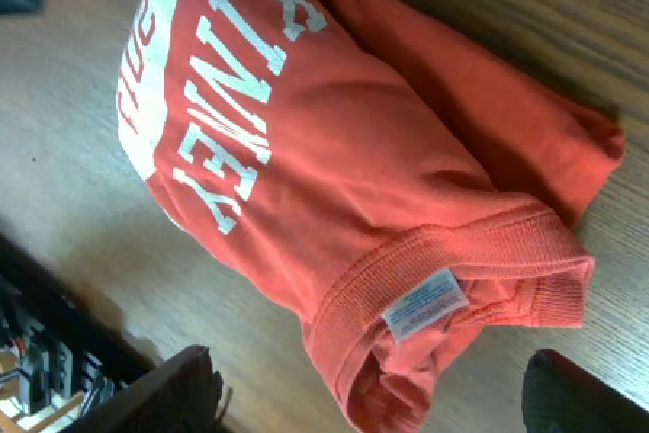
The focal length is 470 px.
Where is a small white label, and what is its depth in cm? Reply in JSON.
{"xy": [436, 297], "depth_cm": 19.0}
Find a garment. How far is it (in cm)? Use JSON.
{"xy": [352, 151], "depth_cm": 17.3}
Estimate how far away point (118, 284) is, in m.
0.369
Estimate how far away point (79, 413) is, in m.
0.376
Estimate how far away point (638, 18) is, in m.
0.168
